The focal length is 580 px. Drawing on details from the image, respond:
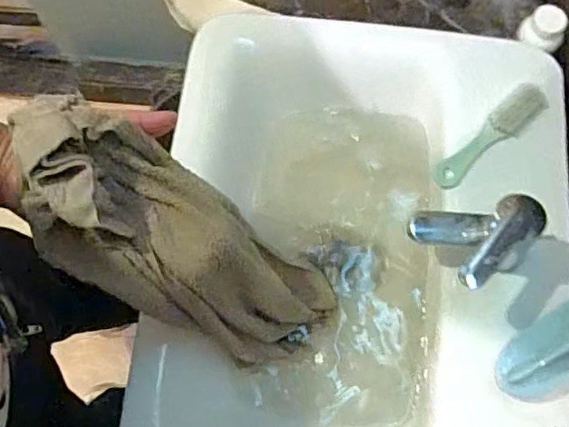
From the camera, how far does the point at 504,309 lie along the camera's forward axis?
57.9cm

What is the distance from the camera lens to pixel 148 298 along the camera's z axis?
46.6 cm

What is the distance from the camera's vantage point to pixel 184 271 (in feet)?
1.56

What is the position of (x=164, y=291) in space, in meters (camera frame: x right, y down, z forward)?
(-0.097, 0.063, 0.473)

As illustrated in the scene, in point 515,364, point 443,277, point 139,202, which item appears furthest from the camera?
point 443,277

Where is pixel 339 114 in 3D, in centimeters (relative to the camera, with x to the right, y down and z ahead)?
(6.8, -12.1, 71.5)

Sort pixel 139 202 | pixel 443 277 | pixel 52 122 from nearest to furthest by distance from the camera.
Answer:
pixel 52 122, pixel 139 202, pixel 443 277

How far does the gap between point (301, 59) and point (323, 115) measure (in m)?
0.07

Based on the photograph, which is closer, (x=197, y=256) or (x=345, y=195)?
(x=197, y=256)

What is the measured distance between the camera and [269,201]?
0.69 meters

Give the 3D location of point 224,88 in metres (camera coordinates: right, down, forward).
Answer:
(-0.071, -0.150, 0.706)

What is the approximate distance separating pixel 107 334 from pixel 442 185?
3.133 feet

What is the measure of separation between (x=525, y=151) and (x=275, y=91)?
0.30 metres

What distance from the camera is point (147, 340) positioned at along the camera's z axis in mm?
567

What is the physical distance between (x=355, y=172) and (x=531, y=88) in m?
0.22

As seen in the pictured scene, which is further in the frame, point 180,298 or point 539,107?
point 539,107

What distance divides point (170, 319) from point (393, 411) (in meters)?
0.27

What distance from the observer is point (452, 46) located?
67.5cm

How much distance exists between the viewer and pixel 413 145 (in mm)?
687

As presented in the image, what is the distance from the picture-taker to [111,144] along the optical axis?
1.482 feet

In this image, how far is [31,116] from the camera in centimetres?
42.8

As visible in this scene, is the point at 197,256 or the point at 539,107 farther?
the point at 539,107

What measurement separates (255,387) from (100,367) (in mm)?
827
